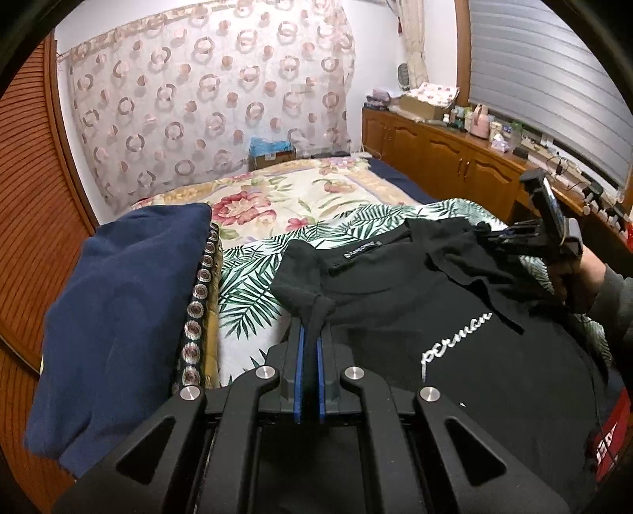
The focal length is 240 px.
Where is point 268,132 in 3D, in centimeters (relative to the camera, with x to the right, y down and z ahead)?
(-30.5, -101.2, 162.7)

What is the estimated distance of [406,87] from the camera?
1.514 m

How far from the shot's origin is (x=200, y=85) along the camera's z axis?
121.2 cm

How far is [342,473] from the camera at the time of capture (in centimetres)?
11.7

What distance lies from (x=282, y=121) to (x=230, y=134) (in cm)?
40.0

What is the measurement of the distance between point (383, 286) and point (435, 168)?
1.463m

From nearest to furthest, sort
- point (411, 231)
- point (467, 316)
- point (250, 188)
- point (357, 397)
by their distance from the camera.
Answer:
point (357, 397)
point (467, 316)
point (411, 231)
point (250, 188)

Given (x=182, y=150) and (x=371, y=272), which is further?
(x=182, y=150)

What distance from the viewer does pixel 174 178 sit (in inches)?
61.38

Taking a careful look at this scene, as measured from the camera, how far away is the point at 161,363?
0.391 ft

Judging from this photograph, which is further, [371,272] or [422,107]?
[422,107]

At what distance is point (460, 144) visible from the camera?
3.566 feet

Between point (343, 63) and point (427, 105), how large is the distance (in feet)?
2.438

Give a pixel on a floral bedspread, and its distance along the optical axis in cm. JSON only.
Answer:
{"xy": [285, 198], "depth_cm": 97.2}

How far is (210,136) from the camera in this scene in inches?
58.28

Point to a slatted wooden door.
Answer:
(28, 198)

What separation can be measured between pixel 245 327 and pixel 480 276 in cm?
28.3

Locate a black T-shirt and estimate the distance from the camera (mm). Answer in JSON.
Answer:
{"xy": [455, 316], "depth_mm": 231}

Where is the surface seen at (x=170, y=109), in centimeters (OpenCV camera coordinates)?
(-95.9, -109.1, 123.1)

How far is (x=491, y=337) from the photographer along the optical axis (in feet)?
0.678
